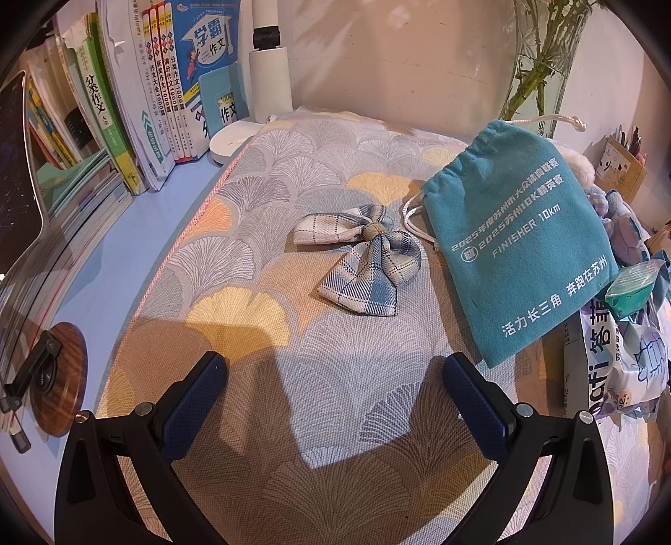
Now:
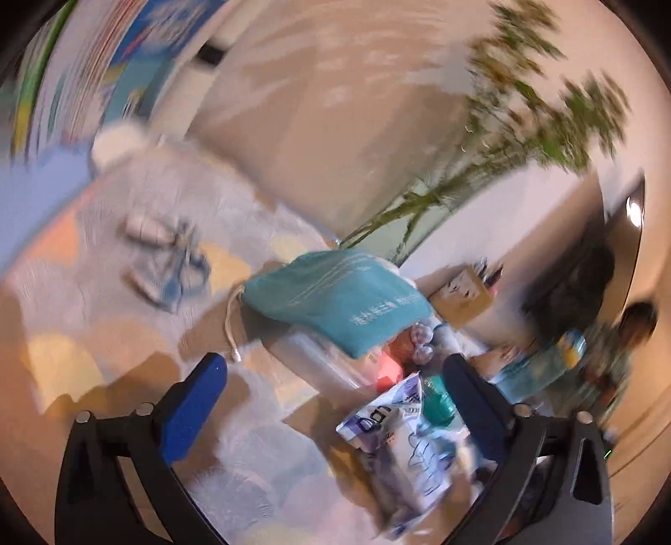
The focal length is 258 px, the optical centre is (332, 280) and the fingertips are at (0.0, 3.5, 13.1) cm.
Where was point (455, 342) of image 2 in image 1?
[628, 211]
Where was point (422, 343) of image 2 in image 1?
[601, 215]
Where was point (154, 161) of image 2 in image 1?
[275, 129]
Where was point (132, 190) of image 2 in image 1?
[266, 155]
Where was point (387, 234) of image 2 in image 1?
[524, 120]
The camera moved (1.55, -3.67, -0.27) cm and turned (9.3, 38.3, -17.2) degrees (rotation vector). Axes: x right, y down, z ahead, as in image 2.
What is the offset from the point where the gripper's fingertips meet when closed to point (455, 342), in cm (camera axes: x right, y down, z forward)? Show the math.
Same point in image 1: (628, 211)
Lens distortion: too large to triangulate
Estimated depth ≈ 25.3 cm
Right of the camera ≈ 13.3 cm
Down from the camera ≈ 6.8 cm
Offset = (right, down, depth) - fingertips = (13.3, 6.8, 25.3) - (0.0, 3.5, 13.1) = (13.3, 3.3, 12.2) cm
Between the fingers? no
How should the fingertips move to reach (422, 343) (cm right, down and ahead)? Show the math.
Same point in image 1: (601, 215)
Lens distortion: too large to triangulate
Estimated depth ≈ 23.6 cm
Right of the camera ≈ 8.7 cm
Down from the camera ≈ 6.2 cm
Offset = (right, down, depth) - fingertips = (8.7, 6.2, 23.6) - (0.0, 3.5, 13.1) = (8.7, 2.7, 10.5) cm
Between the fingers? no
